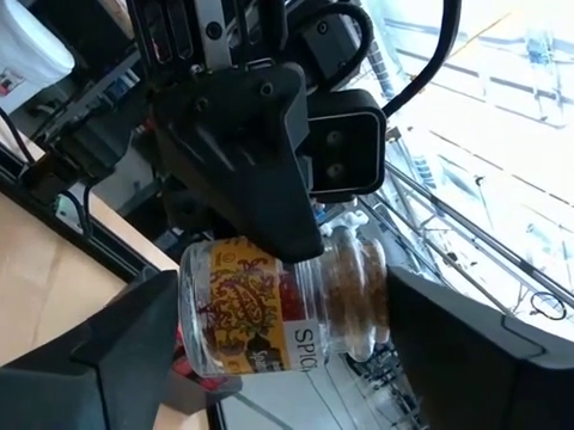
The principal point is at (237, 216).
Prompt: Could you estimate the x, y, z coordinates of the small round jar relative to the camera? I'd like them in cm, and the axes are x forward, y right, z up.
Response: (10.0, 0.9, -2.5)

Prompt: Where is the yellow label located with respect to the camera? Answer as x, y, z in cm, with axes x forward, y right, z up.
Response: (10.1, 0.1, -2.9)

